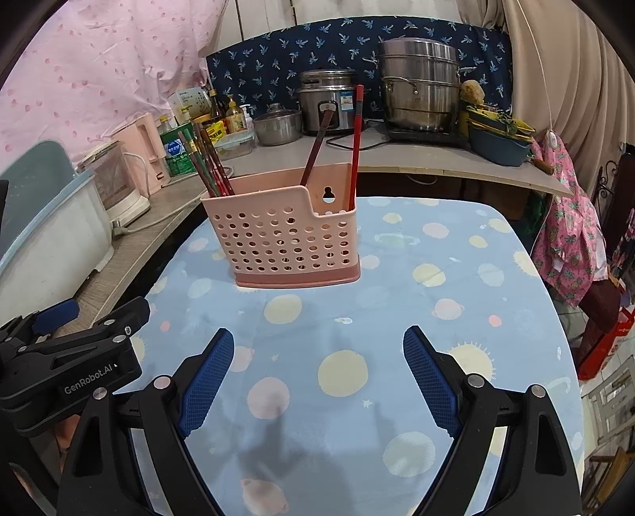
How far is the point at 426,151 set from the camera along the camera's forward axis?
628mm

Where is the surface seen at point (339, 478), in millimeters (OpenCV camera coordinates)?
(18, 189, 159)

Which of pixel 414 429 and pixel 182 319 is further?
pixel 182 319

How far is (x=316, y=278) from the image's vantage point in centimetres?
33.3

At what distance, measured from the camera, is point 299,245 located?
0.30m

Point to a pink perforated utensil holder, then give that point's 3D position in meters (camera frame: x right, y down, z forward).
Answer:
(285,233), at (-0.039, -0.038, 0.285)

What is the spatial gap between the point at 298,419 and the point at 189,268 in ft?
1.08

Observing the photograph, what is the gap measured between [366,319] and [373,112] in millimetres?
1059

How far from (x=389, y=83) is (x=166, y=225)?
2.420 feet

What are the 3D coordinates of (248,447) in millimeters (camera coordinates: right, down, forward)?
(-70, 178, 188)

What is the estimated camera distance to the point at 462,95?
2.029 feet

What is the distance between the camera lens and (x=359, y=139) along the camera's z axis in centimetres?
25.0

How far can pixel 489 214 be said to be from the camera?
1.349 ft

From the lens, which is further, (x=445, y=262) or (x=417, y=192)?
(x=417, y=192)

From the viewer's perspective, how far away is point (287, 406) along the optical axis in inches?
8.66

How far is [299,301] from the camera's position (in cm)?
32.0

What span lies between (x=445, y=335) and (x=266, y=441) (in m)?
0.22

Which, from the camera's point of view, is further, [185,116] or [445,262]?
[185,116]
